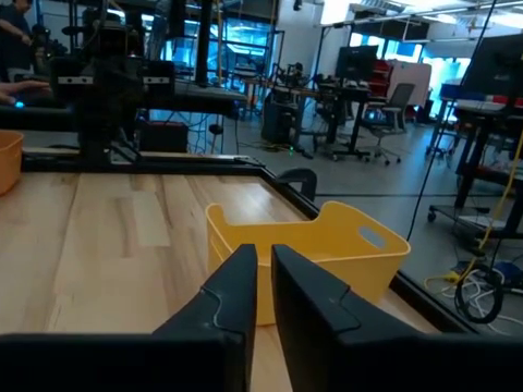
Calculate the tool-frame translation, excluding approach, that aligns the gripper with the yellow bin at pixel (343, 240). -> It's 141 millimetres to the right and 155 millimetres down in the gripper's frame.
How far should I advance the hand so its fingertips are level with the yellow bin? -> 314 millimetres in the pointing direction.
